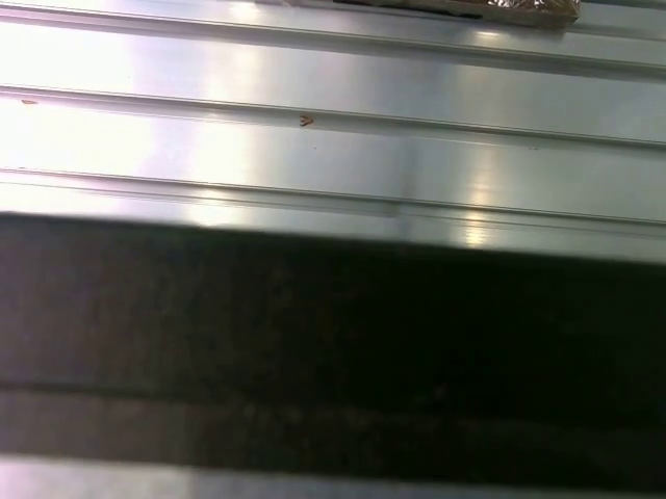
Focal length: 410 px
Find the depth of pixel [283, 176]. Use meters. 0.203
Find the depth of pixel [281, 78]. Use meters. 0.204
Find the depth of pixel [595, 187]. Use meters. 0.202
